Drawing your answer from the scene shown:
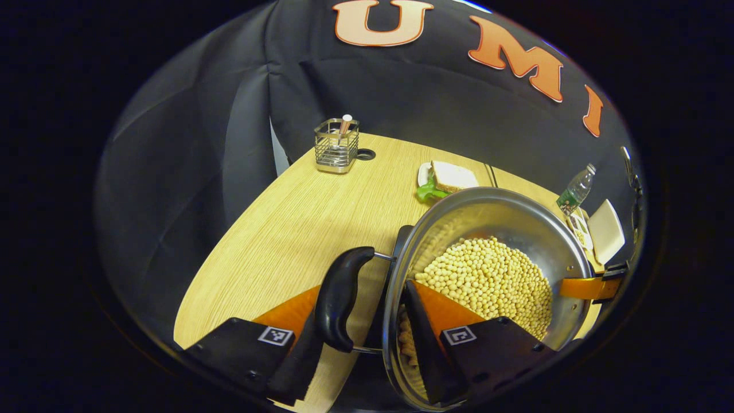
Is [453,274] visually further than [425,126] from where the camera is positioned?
No

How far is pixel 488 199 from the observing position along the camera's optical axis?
0.530 feet

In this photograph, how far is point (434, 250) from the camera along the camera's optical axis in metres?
0.169

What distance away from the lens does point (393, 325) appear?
0.284 feet

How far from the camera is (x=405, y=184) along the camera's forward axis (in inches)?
13.58

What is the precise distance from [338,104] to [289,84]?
176 mm

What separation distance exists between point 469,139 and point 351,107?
1.088 feet

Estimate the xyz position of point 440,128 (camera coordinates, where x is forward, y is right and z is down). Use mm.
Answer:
(400, 190, -235)

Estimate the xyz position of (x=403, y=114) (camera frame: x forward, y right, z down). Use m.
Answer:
(0.403, 0.094, -0.273)

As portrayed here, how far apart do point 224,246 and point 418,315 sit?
0.291 meters

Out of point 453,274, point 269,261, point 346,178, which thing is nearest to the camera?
point 453,274

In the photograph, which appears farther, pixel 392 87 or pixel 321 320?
pixel 392 87

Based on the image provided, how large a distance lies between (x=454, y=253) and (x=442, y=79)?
1.389 ft

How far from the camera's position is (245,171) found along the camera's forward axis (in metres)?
0.492

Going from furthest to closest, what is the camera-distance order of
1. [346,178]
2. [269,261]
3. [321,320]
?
[346,178], [269,261], [321,320]

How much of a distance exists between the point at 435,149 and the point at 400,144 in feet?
0.323

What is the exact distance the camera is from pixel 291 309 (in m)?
0.088

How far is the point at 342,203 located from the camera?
0.996 feet

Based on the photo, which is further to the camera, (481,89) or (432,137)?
(432,137)

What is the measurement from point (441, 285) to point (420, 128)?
0.426m

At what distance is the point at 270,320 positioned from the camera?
0.072 m

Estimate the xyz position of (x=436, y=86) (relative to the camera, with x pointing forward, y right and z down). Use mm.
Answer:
(314, 164, -328)

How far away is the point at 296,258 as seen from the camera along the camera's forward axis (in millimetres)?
231
